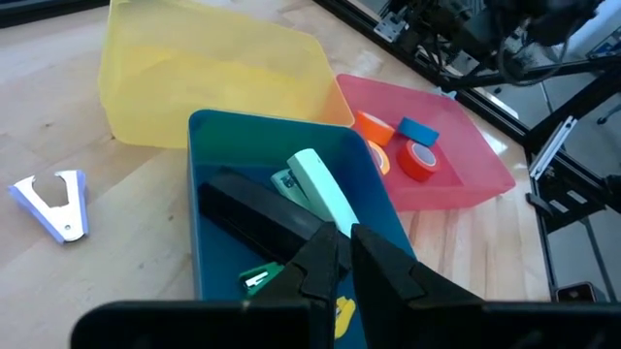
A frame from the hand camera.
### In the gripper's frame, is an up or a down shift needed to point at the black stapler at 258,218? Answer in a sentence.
For pointing at the black stapler at 258,218, the required vertical shift in the gripper frame is down.

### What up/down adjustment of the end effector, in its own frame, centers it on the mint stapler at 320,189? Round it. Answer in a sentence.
In the gripper's frame, the vertical correction needed to align with the mint stapler at 320,189 is 6 cm down.

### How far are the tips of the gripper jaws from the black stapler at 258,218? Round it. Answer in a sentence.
Right now, the black stapler at 258,218 is 16 cm from the gripper tips.

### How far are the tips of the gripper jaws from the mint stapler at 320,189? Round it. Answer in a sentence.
Right now, the mint stapler at 320,189 is 19 cm from the gripper tips.

